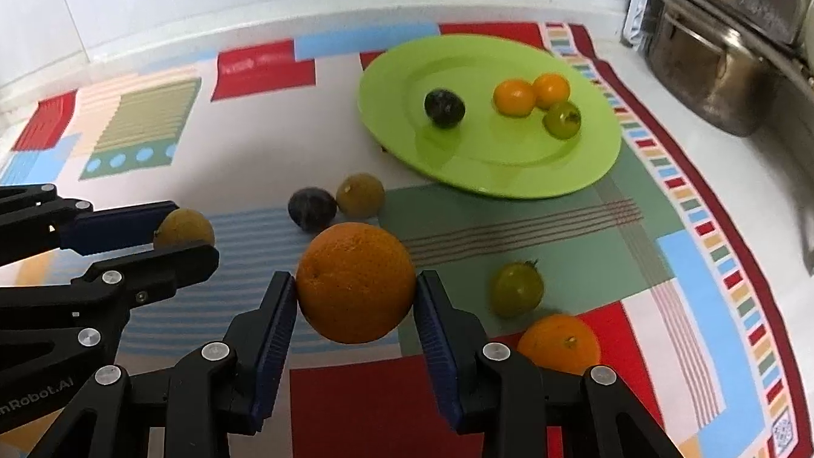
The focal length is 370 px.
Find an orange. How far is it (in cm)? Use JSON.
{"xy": [354, 276], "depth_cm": 10.2}
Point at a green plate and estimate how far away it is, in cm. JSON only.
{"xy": [492, 153], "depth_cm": 25.7}
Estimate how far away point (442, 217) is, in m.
0.227
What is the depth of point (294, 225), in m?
0.231
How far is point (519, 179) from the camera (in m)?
0.224
